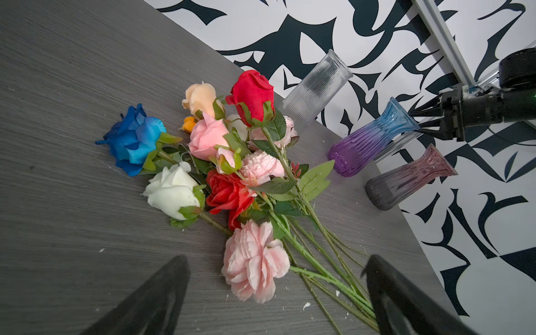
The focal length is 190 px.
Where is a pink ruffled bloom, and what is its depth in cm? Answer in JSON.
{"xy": [255, 258], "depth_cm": 19.6}
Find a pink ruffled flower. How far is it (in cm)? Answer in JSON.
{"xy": [261, 165], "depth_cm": 22.9}
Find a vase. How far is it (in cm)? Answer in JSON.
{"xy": [388, 189], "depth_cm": 57.9}
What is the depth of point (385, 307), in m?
0.08
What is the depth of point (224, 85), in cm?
44.4
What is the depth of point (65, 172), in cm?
18.1
